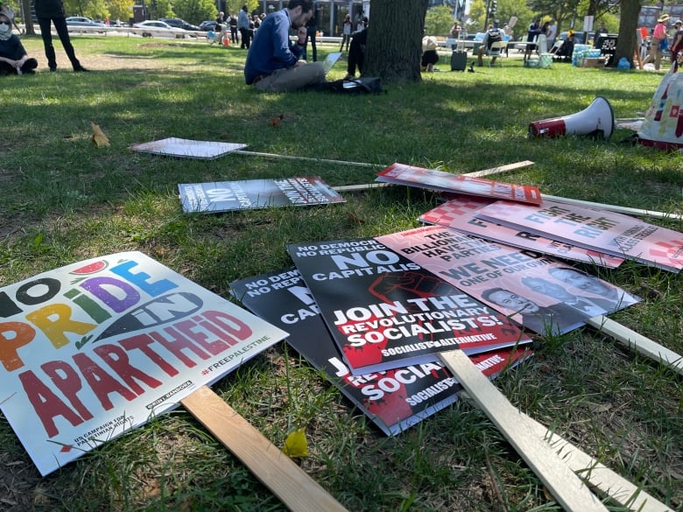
Prompt: Quick one: is the wooden sign handle at 259,454 under 8 cm wide? Yes or no?
Response: yes

Prompt: Checking: how far is the white megaphone from my camera right now?
Response: Looks like 266.1 cm.

Prompt: Teleop here, how wide is the wooden stake at 594,470 so I can set the jaws?
Response: Roughly 3.3 cm.

Prompt: Checking: how far is the wooden sign handle at 259,454 from my camera right now?
Response: 96.8 cm from the camera.

Prompt: What does the white megaphone measure lengthwise?
Response: Estimated 36.4 cm.

